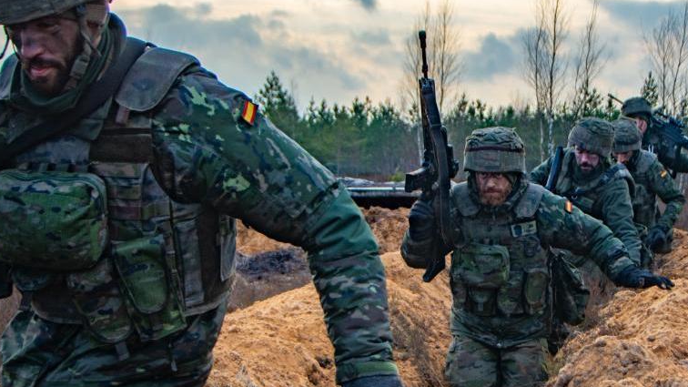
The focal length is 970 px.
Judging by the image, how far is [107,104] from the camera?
300cm

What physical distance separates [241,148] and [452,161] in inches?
159

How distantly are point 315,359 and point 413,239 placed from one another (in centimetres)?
115

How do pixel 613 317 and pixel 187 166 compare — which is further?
pixel 613 317

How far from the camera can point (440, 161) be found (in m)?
6.72

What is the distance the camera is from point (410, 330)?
8.31m

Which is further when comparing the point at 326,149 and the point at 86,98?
the point at 326,149

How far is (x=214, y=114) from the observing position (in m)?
2.99

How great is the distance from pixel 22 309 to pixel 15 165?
475 mm

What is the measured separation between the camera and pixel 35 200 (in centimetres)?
294

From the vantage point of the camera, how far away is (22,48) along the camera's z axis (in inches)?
117

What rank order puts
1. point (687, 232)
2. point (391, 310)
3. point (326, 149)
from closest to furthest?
point (391, 310), point (687, 232), point (326, 149)

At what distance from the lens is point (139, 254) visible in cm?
302

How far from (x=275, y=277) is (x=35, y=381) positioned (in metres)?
11.2

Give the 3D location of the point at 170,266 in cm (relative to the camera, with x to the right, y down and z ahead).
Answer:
(-53, 22, 304)

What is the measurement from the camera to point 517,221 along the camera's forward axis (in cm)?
708

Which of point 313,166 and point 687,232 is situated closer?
point 313,166

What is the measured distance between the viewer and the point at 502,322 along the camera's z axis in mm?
7142

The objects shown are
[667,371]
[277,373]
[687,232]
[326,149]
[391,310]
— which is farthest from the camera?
[326,149]

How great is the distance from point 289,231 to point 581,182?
6847mm

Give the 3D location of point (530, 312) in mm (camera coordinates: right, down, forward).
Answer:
(1364, 874, 7092)

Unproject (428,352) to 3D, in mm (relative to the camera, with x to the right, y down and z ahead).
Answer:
(705, 1329, 8143)

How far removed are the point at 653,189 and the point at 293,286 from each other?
16.9ft
